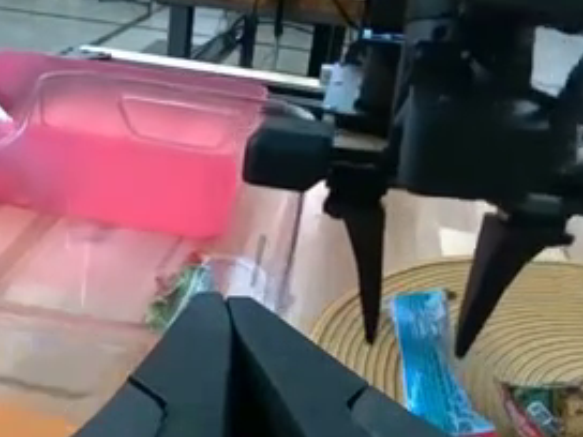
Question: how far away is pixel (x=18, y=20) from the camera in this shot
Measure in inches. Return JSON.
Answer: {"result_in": 135.2}

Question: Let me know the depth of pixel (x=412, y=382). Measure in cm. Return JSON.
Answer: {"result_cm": 34.1}

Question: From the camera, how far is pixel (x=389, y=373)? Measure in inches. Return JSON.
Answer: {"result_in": 14.9}

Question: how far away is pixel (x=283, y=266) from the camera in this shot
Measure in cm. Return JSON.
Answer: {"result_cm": 46.8}

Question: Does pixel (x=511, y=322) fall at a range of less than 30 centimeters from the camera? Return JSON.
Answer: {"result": false}

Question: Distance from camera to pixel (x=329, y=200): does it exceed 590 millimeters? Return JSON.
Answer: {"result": false}

